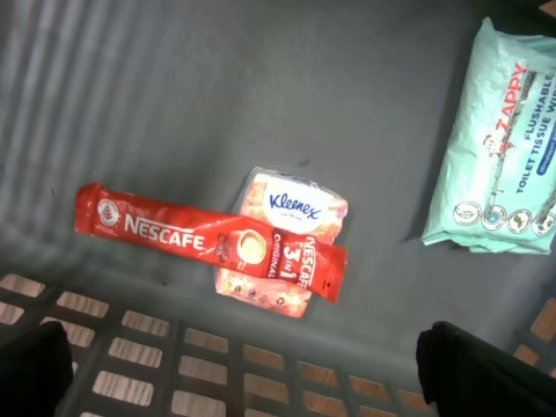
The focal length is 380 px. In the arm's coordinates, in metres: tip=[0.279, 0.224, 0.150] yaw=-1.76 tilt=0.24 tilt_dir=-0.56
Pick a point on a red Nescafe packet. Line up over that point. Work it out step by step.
Red Nescafe packet: pixel (229, 241)
Going straight down, the gripper lands at: (230, 226)
Offset right in the image ~ 0.000 m
Offset up in the image ~ -0.008 m
Image right, in the arm's axes = (cos(yaw), sin(yaw)) = (cos(-1.76), sin(-1.76)) = (-0.188, -0.982)
Image up, in the arm's axes = (-sin(yaw), cos(yaw)) = (0.982, -0.188)
Move = offset right * image right + offset up * image up = 0.000 * (-0.188, -0.982) + (-0.008) * (0.982, -0.188) = (-0.008, 0.002) m
Goal = tip + move = (0.279, 0.224) + (-0.008, 0.002) = (0.271, 0.226) m
Distance to move = sqrt((-0.008)**2 + 0.002**2) = 0.008 m
Lined up before moving (within 0.02 m)? 0.008 < 0.02, so yes
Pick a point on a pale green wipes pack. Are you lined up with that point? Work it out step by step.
Pale green wipes pack: pixel (541, 79)
Going straight down, the gripper lands at: (230, 226)
Offset right in the image ~ 0.155 m
Offset up in the image ~ 0.077 m
Image right, in the arm's axes = (cos(yaw), sin(yaw)) = (cos(-1.76), sin(-1.76)) = (-0.188, -0.982)
Image up, in the arm's axes = (-sin(yaw), cos(yaw)) = (0.982, -0.188)
Move = offset right * image right + offset up * image up = 0.155 * (-0.188, -0.982) + 0.077 * (0.982, -0.188) = (0.046, -0.167) m
Goal = tip + move = (0.279, 0.224) + (0.046, -0.167) = (0.325, 0.057) m
Distance to move = sqrt(0.046**2 + (-0.167)**2) = 0.173 m
Lined up (within 0.02 m)? 0.173 >= 0.02, so no
